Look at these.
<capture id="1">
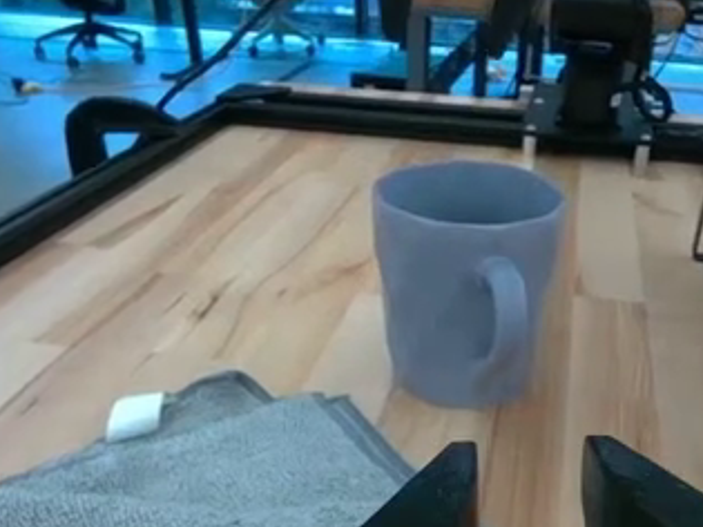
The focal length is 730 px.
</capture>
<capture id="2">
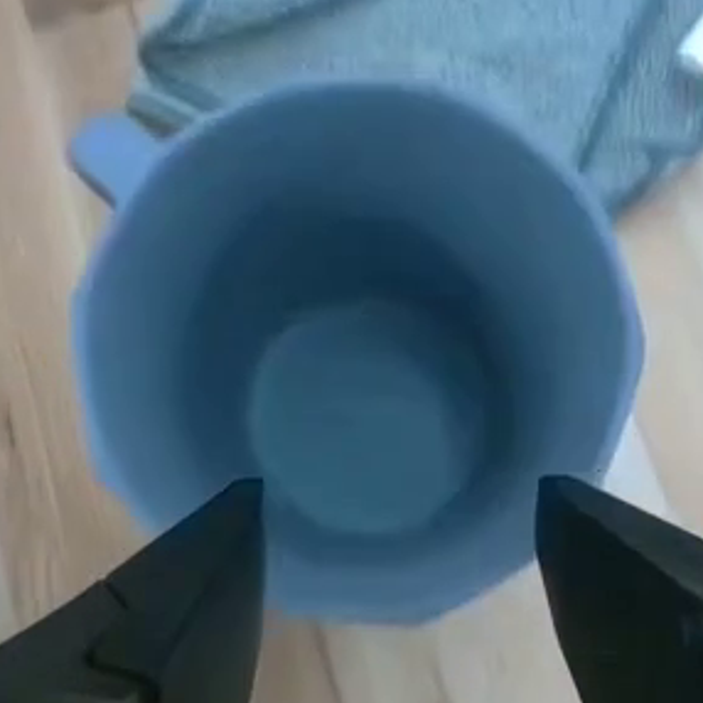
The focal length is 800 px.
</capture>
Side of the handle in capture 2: left.
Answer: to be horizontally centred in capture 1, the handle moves left.
